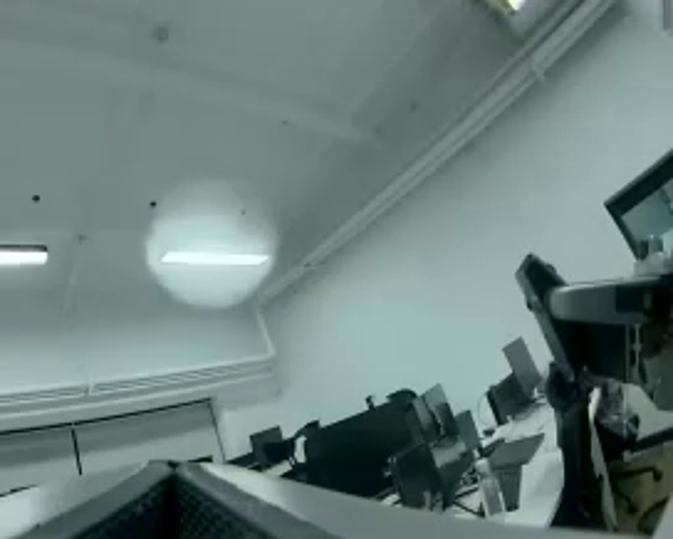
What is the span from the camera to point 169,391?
11.859ft

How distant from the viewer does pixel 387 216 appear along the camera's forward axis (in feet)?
13.507

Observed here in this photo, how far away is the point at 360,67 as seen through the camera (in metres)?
2.996

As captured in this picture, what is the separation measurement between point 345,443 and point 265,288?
3.477m

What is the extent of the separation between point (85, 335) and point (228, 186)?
7.215 feet

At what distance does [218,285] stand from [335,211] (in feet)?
5.654

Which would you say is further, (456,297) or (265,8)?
(456,297)

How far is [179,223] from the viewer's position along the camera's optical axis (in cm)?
349.5

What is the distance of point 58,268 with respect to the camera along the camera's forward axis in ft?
9.850

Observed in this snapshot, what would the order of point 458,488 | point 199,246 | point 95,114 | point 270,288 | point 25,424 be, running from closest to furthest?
1. point 458,488
2. point 95,114
3. point 25,424
4. point 199,246
5. point 270,288

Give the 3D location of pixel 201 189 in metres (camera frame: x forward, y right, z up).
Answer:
(3.251, -1.193, 0.761)

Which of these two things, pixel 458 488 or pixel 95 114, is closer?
pixel 458 488

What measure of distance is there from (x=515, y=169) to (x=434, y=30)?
1.329m

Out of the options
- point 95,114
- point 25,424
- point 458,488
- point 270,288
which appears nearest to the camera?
point 458,488

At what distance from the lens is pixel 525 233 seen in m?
3.350

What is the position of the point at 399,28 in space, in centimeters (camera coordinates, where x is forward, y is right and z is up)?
(284.0, 61.0, 186.3)

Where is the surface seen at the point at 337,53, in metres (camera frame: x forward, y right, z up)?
(2.758, 0.102, 1.639)

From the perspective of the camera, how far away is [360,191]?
13.684ft

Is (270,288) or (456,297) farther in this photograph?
(270,288)

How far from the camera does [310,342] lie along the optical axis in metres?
4.665

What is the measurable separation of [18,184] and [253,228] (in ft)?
8.482

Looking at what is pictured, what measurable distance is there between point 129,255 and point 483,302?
347.4cm

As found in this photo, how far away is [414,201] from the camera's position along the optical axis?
394.9 cm
